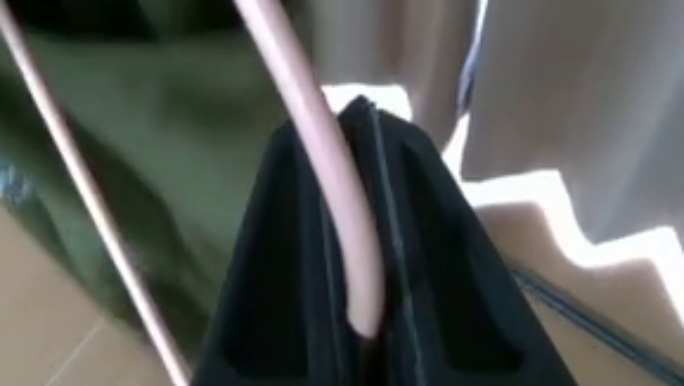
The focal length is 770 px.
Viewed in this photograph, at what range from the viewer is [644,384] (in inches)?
39.11

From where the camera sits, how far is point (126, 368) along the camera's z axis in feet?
3.405

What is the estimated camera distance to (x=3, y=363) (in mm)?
1055

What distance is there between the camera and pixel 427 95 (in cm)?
103.6

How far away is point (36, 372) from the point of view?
1.047 m

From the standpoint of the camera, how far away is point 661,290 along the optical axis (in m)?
1.023

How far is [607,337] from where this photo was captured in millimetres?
1008

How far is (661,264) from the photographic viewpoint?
3.394 ft

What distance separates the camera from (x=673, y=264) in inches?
40.65
